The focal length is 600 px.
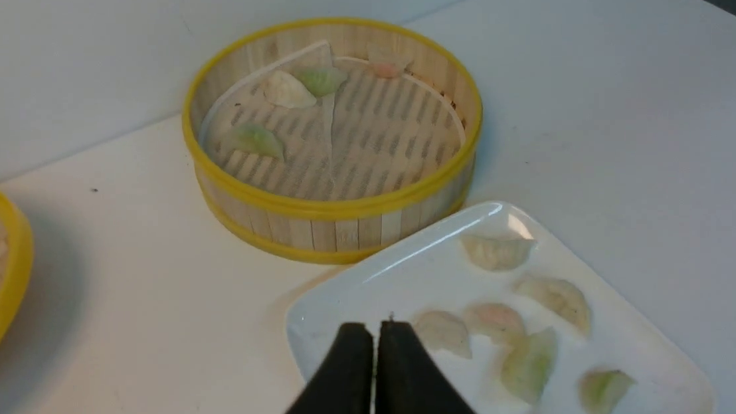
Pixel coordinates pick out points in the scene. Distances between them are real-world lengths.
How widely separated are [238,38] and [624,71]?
1.374ft

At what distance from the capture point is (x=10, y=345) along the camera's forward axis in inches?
16.76

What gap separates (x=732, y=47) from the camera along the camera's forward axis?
71.1 cm

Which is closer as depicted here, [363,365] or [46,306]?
[363,365]

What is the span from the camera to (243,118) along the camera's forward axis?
21.99 inches

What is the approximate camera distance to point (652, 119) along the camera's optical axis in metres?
0.62

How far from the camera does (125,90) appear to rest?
21.61 inches

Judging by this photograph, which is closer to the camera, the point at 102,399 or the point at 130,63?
the point at 102,399

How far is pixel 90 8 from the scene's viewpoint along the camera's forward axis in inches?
18.99

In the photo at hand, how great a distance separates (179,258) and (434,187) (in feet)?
0.69

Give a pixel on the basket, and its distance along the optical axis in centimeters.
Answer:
(334,206), 43.7 centimeters

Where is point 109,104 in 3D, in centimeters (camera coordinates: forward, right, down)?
(54.8, -23.5, -9.3)

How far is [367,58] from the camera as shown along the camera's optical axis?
2.026ft

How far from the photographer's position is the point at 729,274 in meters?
0.49

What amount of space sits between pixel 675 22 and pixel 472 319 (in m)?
0.53

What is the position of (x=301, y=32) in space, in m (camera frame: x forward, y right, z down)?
(0.593, -0.066, -0.171)

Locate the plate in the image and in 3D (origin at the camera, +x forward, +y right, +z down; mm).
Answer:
(400, 276), at (468, 26, 55)

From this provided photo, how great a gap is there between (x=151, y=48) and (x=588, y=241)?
0.42 meters

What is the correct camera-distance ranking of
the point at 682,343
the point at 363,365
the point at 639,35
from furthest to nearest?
the point at 639,35
the point at 682,343
the point at 363,365
